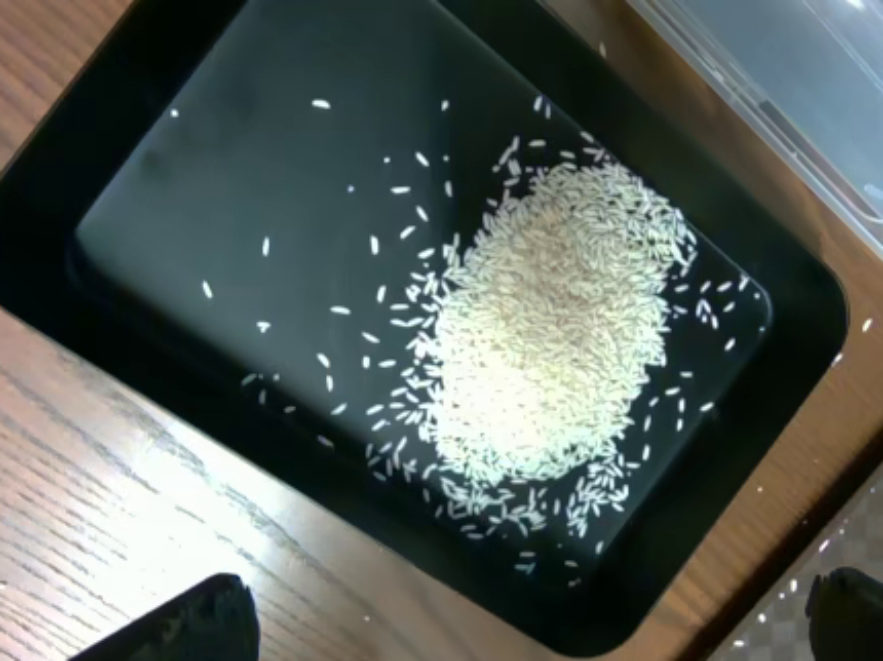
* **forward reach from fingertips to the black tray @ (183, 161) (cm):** 18.5
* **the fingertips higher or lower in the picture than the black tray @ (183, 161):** lower
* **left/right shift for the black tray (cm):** left 12.8
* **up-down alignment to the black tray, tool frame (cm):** up 3.4
